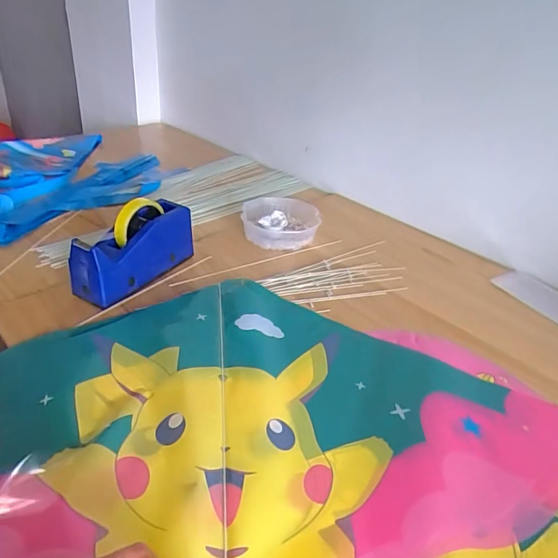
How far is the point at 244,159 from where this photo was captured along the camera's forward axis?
1.226 metres

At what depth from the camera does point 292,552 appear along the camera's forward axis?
37.5 centimetres

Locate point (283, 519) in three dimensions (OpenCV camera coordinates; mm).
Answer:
(4, 219, 399)

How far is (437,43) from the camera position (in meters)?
0.800

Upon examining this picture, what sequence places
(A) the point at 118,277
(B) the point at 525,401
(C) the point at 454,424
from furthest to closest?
(A) the point at 118,277 → (B) the point at 525,401 → (C) the point at 454,424

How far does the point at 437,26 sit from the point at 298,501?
0.786 metres

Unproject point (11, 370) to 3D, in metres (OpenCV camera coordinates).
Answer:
(-0.330, 0.113, 0.540)

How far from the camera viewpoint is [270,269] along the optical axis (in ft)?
2.539

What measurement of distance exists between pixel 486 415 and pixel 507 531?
142mm

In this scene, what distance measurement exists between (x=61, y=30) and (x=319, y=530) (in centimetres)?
243.1

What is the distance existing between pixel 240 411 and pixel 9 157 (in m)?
1.046

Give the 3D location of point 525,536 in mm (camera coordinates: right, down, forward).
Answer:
(230, 241, 409)

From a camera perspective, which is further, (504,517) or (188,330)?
(188,330)

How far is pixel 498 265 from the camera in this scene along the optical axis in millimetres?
847

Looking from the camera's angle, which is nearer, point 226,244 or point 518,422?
point 518,422

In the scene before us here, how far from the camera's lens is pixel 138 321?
61.3 centimetres

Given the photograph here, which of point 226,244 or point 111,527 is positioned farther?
point 226,244

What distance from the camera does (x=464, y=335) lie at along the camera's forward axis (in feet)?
2.192

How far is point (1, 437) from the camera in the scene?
454 millimetres

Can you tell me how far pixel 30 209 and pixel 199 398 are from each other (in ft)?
2.200

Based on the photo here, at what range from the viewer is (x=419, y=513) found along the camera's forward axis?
40.7 cm

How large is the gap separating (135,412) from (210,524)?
0.152 meters

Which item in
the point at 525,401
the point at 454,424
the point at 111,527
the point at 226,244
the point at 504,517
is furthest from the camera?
the point at 226,244
